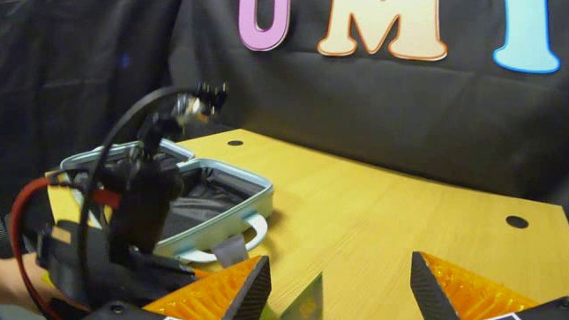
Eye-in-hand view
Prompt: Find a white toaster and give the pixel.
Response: Not visible

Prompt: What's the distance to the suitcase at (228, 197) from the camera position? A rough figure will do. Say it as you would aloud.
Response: Fifty-eight centimetres

